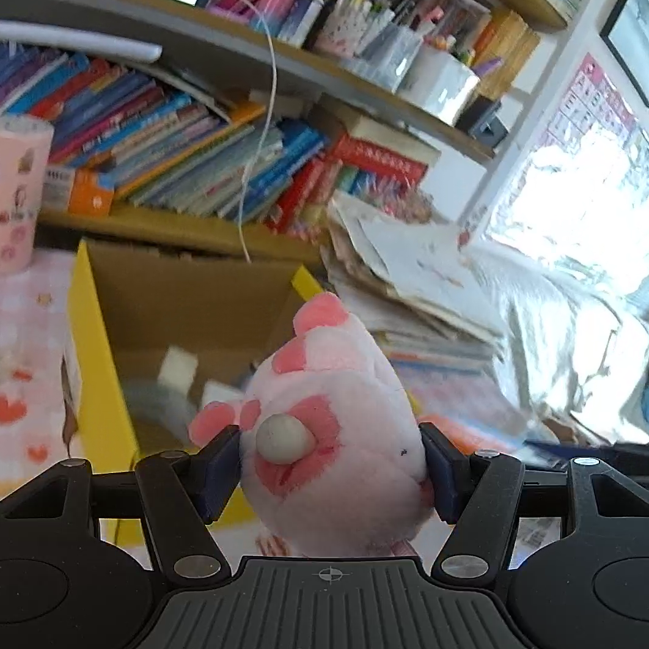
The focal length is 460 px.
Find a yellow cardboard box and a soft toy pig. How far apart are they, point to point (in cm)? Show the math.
Yellow cardboard box: pixel (98, 389), depth ≈ 26.5 cm
Soft toy pig: pixel (332, 450), depth ≈ 11.4 cm
Offset across the image ≈ 15.1 cm
Depth offset = 26.5 - 11.4 = 15.1 cm
Straight-line distance = √(offset across the image² + depth offset²) = √(15.1² + 15.1²) = 21.4 cm
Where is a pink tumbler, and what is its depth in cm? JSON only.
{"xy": [8, 194], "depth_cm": 36.6}
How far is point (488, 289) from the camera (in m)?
1.131
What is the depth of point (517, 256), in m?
1.445
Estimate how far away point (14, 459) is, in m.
0.273
